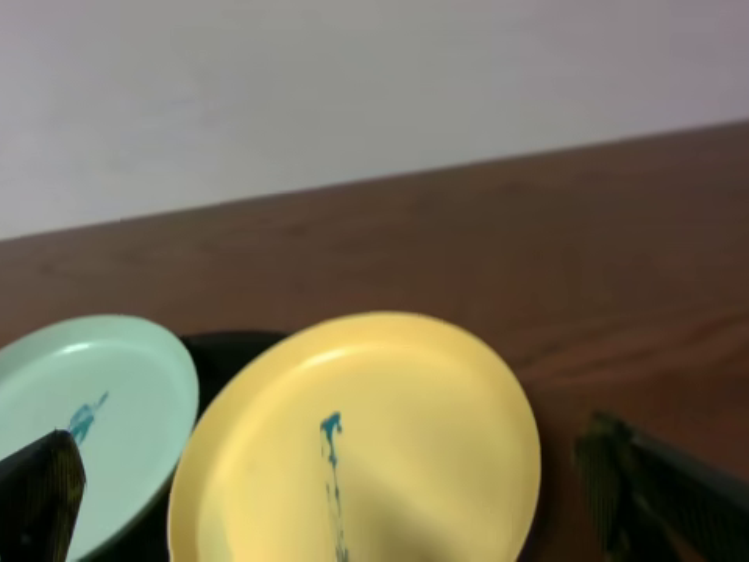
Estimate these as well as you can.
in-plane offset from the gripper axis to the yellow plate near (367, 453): right by 2.5 centimetres; down by 11.4 centimetres
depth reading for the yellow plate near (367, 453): 25.4 centimetres
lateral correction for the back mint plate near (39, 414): left
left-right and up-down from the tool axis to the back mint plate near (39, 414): left by 18.3 centimetres; down by 14.8 centimetres
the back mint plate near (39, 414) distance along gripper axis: 19.1 centimetres
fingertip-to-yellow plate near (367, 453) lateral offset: right by 2.5 centimetres
